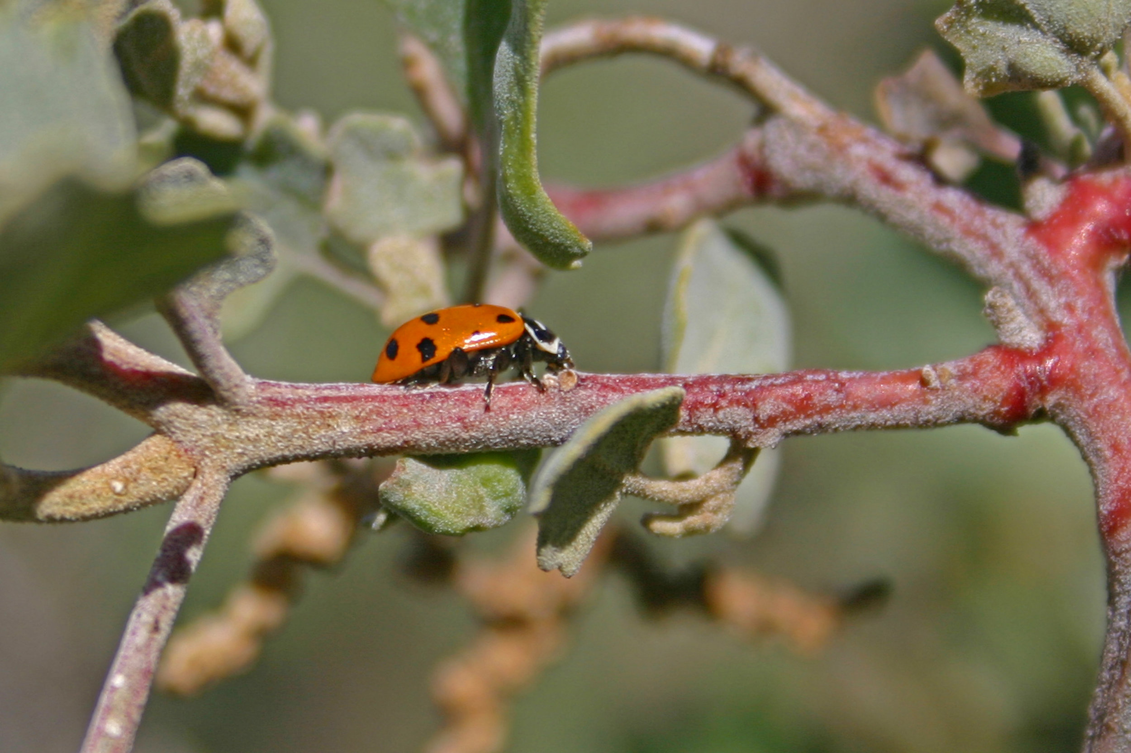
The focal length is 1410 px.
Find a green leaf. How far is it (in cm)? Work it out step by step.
Position in the image: (723, 341)
Edges: (714, 221), (732, 531)
Span in pixels = √((732 − 714)² + (531 − 221)²) = 311 px
True span ≈ 1.0 cm
Distance = focal length × true span / span in pixels = 1410 × 1.0 / 311 = 4.5 cm
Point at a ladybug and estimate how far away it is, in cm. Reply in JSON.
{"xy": [468, 346], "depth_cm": 4.2}
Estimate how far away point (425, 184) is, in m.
0.046
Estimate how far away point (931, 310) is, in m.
0.058
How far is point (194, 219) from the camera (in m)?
0.027
